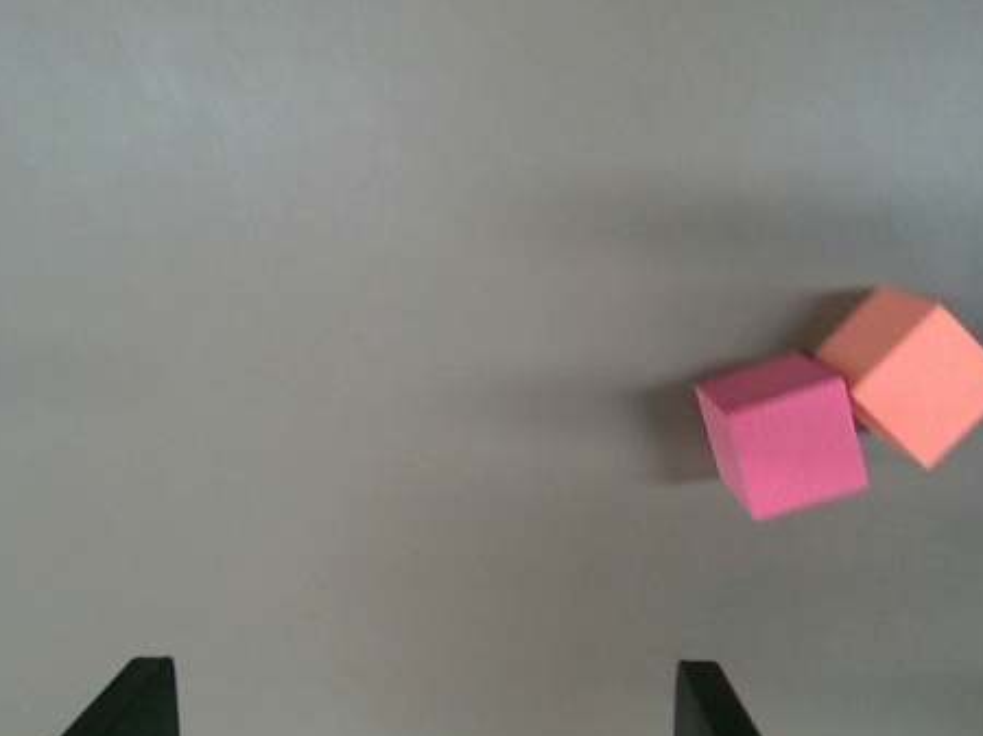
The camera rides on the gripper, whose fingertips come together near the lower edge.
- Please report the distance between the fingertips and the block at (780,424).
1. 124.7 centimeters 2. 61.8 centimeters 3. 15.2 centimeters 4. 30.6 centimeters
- 4
